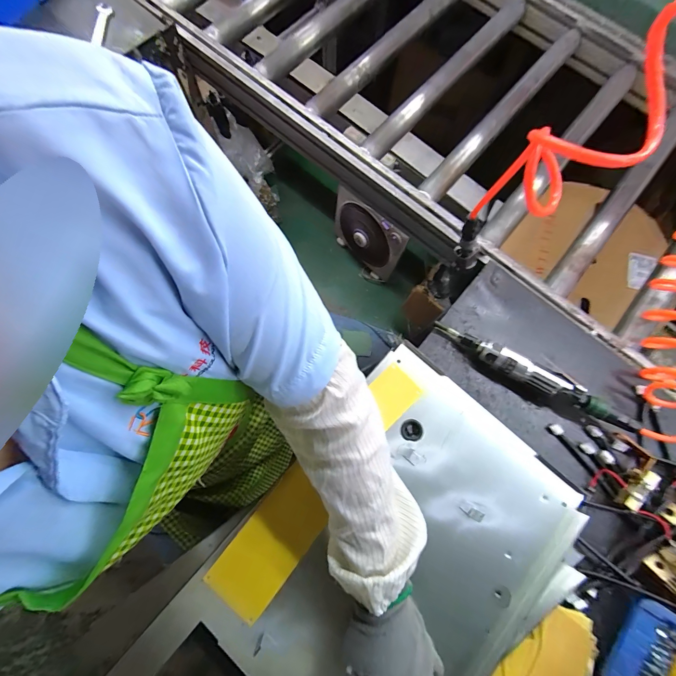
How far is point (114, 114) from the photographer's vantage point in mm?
144

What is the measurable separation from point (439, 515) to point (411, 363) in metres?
0.198

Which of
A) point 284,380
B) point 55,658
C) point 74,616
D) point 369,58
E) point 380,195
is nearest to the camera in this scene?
point 284,380

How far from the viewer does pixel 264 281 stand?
215 millimetres

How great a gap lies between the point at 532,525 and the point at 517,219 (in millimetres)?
507

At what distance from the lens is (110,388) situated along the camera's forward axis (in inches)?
7.53

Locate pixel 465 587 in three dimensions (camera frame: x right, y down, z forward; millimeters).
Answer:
(157, 308, 390)

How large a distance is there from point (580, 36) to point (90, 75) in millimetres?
1016

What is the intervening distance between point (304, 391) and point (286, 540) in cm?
24.5

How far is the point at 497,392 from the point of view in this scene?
48.7cm

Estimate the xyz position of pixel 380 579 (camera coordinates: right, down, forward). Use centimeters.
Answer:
(4.0, 22.9, 29.9)

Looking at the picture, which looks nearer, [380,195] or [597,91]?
[380,195]

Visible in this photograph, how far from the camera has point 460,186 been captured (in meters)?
0.838

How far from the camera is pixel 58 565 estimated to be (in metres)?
0.215

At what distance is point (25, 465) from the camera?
0.537 feet

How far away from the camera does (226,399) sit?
270mm

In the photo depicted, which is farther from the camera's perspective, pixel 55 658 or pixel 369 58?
pixel 369 58

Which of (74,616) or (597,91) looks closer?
(74,616)

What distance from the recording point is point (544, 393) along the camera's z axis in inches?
18.14

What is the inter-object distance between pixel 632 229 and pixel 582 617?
818mm

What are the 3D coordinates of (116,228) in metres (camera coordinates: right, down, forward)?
(-0.108, -0.053, 0.153)

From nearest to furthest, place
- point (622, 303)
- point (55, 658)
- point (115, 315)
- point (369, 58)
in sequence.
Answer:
point (115, 315) < point (55, 658) < point (369, 58) < point (622, 303)

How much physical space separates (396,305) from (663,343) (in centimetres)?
87.7
